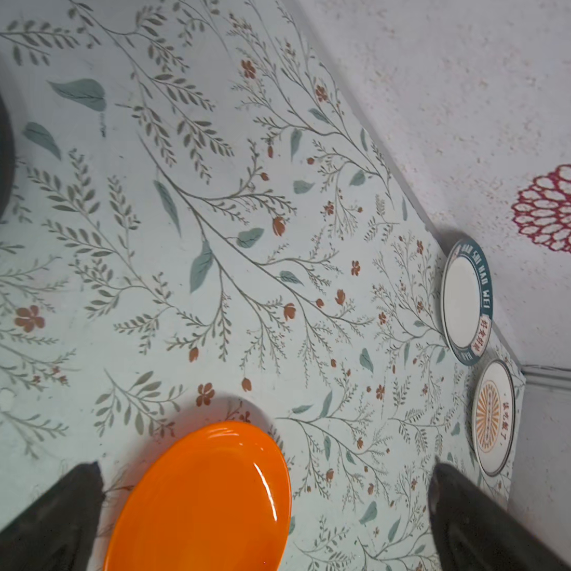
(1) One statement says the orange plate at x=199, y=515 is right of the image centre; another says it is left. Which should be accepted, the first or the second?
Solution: The second.
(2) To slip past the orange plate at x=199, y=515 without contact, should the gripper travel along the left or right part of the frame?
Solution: Right.
